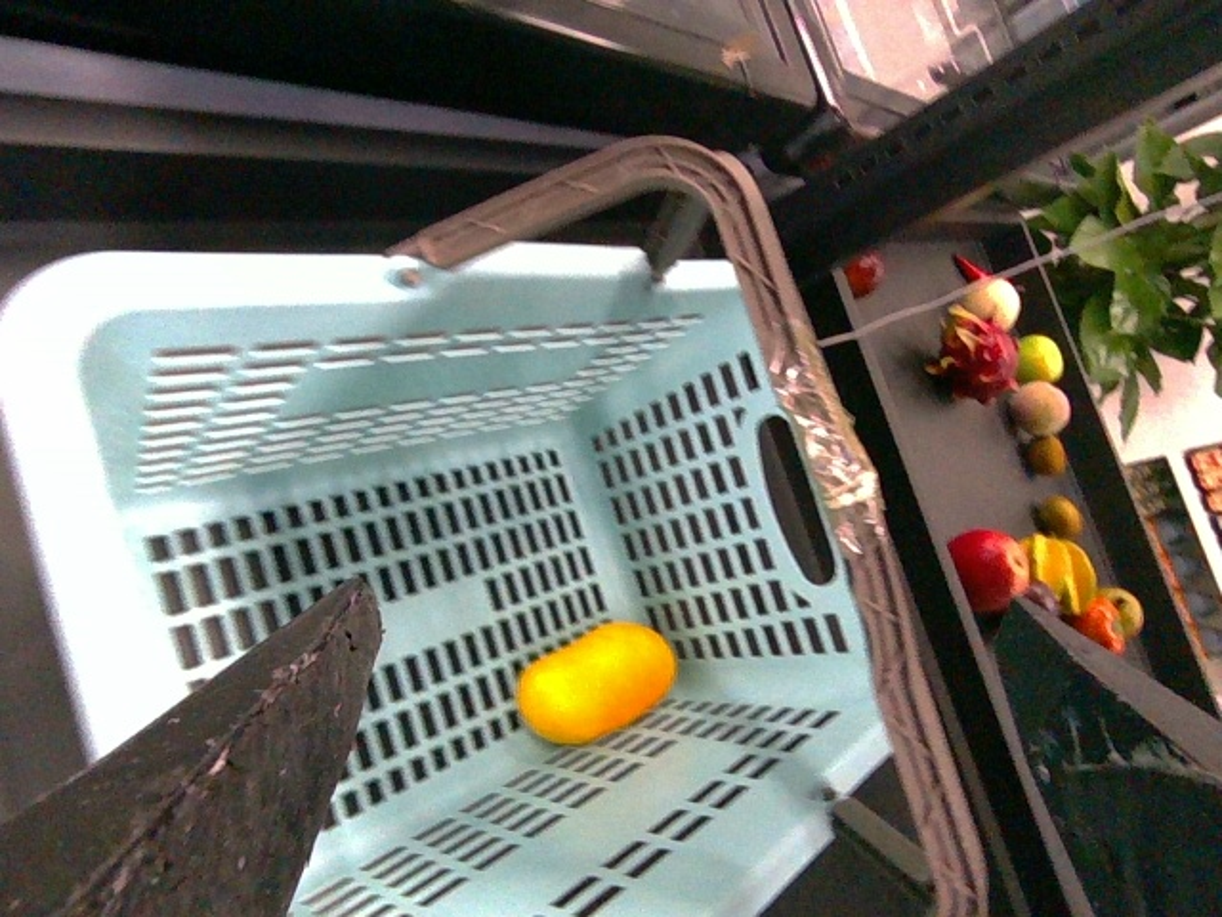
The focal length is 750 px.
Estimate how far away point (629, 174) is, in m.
0.248
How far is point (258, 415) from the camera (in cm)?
32.9
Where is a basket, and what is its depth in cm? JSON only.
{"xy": [537, 438], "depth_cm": 54.4}
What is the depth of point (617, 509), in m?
0.554
